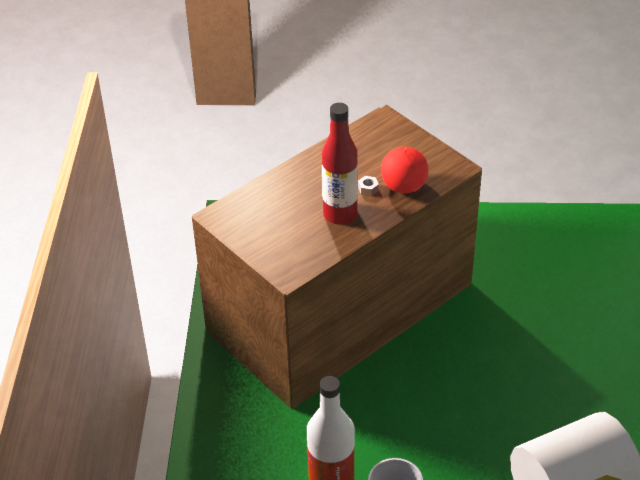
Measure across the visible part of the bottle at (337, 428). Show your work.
Real span ≈ 7.4 cm
Endpoints: (307, 428), (354, 428)
Span in the image = 354 − 307 = 47 px
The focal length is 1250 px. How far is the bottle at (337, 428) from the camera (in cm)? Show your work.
Depth = focal length × real span / span in the image = 1250 × 7.4 / 47 = 196.8 cm
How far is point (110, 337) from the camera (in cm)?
259.1
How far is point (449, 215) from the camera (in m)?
2.259
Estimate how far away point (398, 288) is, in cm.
227.4
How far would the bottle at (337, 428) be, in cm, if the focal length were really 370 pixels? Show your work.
Depth = focal length × real span / span in the image = 370 × 7.4 / 47 = 58.3 cm
